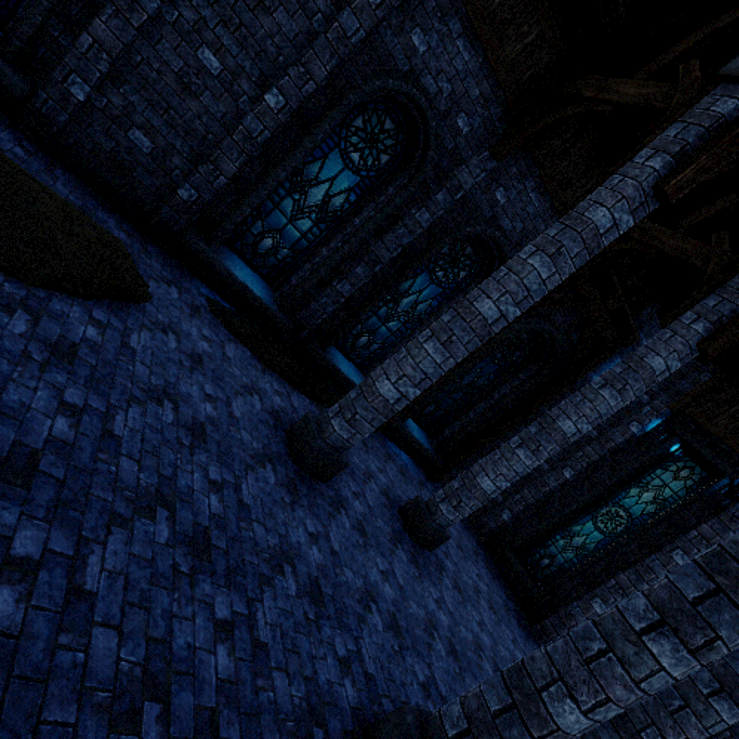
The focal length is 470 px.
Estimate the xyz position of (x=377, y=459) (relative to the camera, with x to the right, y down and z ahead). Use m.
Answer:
(0.16, 1.95, 10.04)

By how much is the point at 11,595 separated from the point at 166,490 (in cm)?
161

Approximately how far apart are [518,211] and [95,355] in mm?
8166

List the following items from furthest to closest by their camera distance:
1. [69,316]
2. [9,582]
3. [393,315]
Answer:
[393,315], [69,316], [9,582]

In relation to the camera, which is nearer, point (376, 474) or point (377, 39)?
point (377, 39)

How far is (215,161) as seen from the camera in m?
7.60

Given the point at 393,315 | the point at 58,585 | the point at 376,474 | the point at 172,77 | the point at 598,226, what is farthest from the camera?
the point at 393,315

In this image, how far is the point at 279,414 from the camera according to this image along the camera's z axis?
726 centimetres

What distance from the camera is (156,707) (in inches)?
102

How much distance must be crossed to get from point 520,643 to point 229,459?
304 inches

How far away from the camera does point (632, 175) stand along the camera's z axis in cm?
589

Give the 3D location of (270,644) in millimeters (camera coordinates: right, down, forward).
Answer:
(-813, 2265, 3687)

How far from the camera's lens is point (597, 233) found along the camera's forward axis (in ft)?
19.5

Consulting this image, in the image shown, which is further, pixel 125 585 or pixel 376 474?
pixel 376 474

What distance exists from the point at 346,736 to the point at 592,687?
6.46 ft

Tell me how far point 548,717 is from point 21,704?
3264mm

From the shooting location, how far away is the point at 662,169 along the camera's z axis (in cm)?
576

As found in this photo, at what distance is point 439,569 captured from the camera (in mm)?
8443

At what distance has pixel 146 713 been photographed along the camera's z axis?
8.24 feet

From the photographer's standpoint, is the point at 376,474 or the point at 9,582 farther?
the point at 376,474

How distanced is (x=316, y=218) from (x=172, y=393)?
16.6 feet

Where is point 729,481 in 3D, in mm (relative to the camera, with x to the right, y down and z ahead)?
(7772, 2473, 10483)

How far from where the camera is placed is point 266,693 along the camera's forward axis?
3.30 metres
